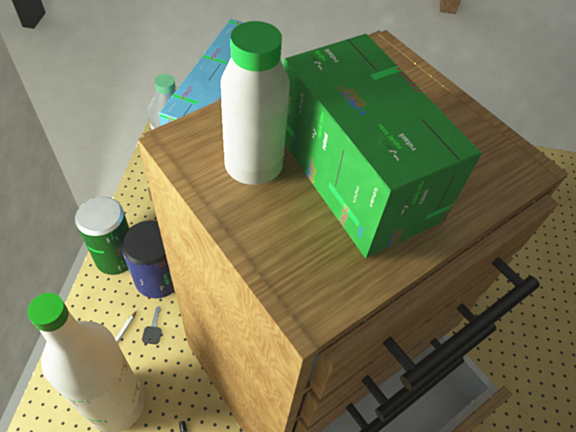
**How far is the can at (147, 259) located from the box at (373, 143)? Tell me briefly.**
Roughly 471 millimetres.

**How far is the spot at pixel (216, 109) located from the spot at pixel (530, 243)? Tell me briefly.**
Roughly 678 millimetres.

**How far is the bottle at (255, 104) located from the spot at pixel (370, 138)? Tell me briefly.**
Roughly 73 millimetres.

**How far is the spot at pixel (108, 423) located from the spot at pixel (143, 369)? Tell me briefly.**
Roughly 100 millimetres.

